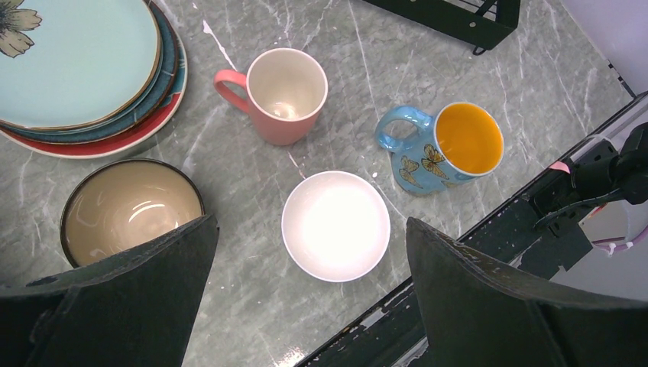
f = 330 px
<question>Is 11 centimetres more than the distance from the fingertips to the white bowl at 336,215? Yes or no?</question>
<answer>No.</answer>
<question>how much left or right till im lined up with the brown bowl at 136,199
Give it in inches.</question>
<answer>7.5 inches to the left.</answer>
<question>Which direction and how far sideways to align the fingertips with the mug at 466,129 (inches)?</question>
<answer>6.8 inches to the right.</answer>
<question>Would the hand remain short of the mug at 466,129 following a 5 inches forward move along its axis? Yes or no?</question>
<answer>Yes.</answer>
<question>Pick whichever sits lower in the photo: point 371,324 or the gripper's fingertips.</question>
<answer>Point 371,324.</answer>
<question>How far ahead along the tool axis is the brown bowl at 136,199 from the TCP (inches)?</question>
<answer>4.8 inches.</answer>
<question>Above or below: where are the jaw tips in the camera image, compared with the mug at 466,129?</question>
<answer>Below.</answer>
